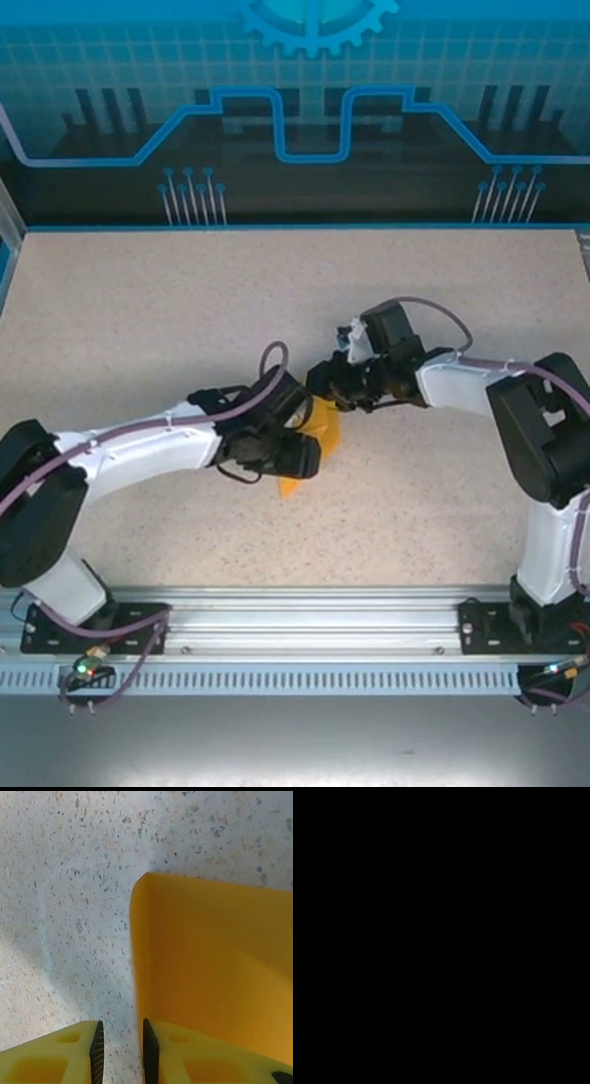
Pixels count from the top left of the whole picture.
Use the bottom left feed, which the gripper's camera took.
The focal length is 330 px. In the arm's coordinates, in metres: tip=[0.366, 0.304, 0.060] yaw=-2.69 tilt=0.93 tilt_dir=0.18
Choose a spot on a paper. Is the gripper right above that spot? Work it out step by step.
Paper: at (254, 987)
Spot straight below the gripper: (228, 987)
Error right in the image ≈ 0.010 m
Error up in the image ≈ 0.004 m
Image right, in the arm's axes = (cos(yaw), sin(yaw)) = (cos(-2.69), sin(-2.69)) = (-0.900, -0.436)
Image up, in the arm's axes = (-sin(yaw), cos(yaw)) = (0.436, -0.900)
Move = error right · image right + error up · image up = 0.010 · (-0.900, -0.436) + 0.004 · (0.436, -0.900) = (-0.007, -0.008) m
New position = tip + move = (0.366, 0.304) + (-0.007, -0.008) = (0.359, 0.296) m
Distance to move = √((-0.007)² + (-0.008)²) = 0.011 m
Lined up (within 0.02 m)? 0.011 < 0.02, so yes
